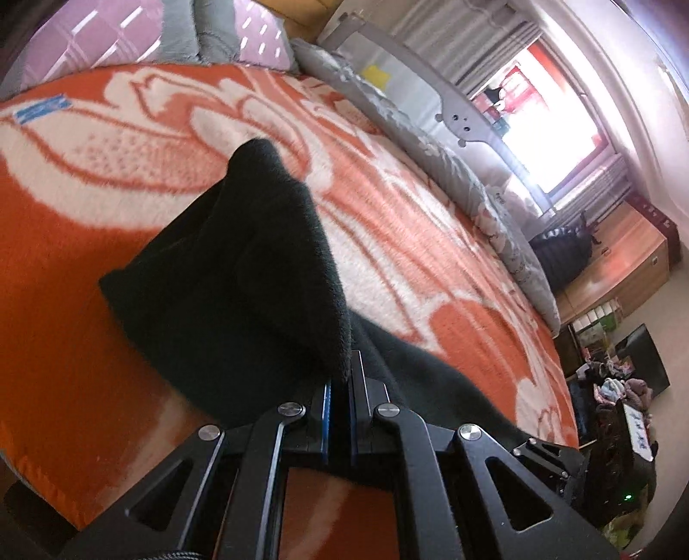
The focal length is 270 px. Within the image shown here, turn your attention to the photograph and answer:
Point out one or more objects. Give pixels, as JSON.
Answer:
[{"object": "pants", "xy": [241, 275]}]

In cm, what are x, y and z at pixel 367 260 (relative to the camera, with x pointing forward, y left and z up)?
(34.2, -3.7, 3.9)

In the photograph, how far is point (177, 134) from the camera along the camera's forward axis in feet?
0.806

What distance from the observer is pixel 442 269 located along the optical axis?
1.616 feet

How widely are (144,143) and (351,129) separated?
0.651m

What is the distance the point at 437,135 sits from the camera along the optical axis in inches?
55.30

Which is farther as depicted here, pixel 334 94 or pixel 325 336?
pixel 334 94

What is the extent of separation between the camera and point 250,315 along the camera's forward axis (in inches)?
6.05

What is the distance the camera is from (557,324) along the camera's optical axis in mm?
1091

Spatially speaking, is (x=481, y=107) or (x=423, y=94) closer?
(x=423, y=94)

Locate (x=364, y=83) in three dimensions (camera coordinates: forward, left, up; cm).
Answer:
(102.2, -13.1, 102.6)

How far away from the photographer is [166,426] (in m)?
0.109

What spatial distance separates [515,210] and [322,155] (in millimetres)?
1735

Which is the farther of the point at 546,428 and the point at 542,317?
the point at 542,317

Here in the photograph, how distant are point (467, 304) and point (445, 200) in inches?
24.15

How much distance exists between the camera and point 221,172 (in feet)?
0.850

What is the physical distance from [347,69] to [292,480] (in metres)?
1.664

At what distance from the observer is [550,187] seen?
1994 mm
